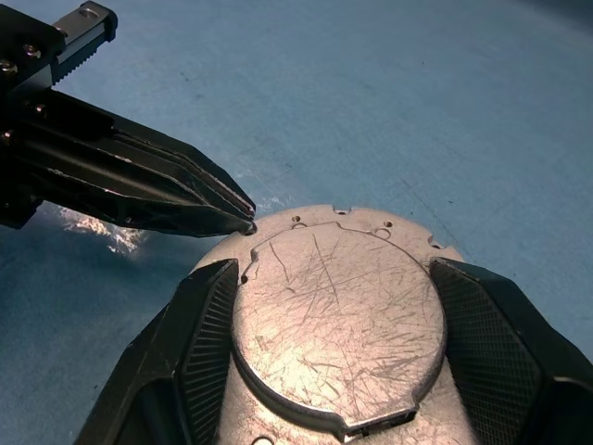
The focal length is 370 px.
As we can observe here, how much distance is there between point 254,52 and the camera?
263mm

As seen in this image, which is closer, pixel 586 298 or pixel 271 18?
pixel 586 298

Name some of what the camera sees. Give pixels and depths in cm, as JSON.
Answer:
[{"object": "lid", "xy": [339, 320], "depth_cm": 9.1}]

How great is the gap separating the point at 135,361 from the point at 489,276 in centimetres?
7.6

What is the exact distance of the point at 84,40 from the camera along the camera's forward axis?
0.126 metres

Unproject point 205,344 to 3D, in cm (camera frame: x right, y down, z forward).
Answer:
(-1.8, 2.5, 7.5)

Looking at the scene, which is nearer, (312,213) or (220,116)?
(312,213)

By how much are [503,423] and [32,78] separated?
0.140 meters

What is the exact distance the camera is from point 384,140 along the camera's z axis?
0.713 feet

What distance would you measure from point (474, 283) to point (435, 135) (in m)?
0.167

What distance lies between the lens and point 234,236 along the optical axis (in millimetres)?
121

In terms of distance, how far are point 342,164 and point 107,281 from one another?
0.129 m

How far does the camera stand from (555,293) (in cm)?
16.7

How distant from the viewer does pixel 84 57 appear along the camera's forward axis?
13.1cm

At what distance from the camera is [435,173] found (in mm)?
205

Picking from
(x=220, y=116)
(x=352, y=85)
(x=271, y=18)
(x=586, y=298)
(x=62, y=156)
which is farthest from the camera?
(x=271, y=18)

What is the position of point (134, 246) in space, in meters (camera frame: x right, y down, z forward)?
(-0.068, 0.009, 0.158)

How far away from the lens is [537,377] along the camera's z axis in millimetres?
60
